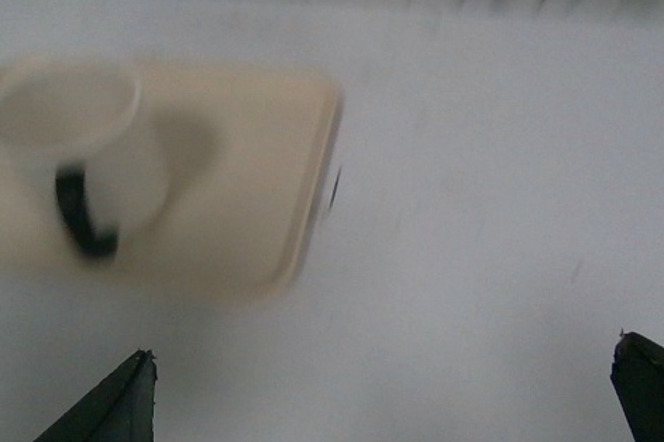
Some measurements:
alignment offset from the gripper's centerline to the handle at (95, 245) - Left by 14 cm, down by 11 cm.
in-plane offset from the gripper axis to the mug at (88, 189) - Left by 13 cm, down by 6 cm.
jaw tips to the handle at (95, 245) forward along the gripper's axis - 21 cm.
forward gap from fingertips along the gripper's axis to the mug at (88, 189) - 20 cm.
